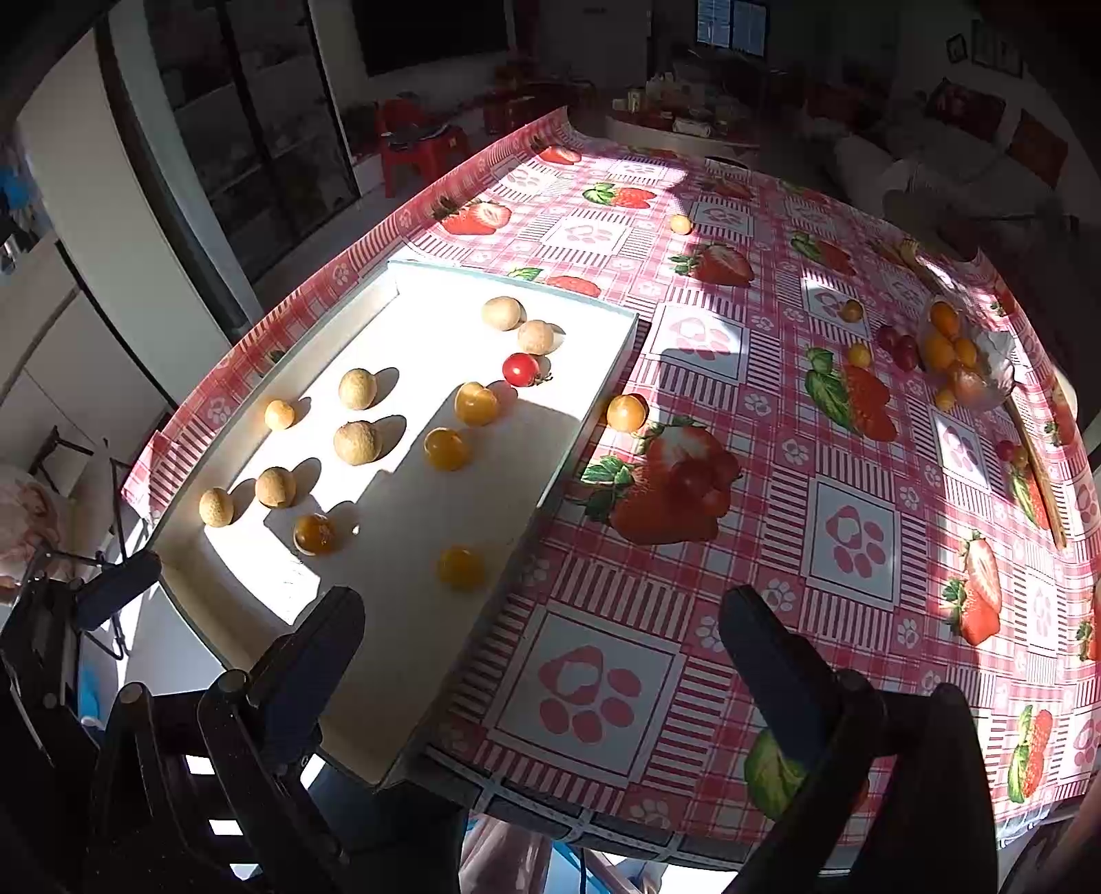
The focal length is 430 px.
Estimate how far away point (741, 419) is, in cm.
24.0
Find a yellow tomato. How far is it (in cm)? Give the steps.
Position in the image: (445, 448)
Edges: (430, 431), (459, 468)
Size in pixels = √((459 − 430)² + (468 − 431)²) = 47 px
Actual size ≈ 2.4 cm
Distance from the camera = focal length × actual size / size in pixels = 430 × 2.4 / 47 = 22.0 cm
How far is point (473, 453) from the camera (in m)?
0.23
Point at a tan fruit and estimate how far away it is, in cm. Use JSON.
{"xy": [357, 445], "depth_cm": 21.6}
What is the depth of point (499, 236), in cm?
37.0
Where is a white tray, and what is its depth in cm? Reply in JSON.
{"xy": [239, 582], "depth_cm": 19.4}
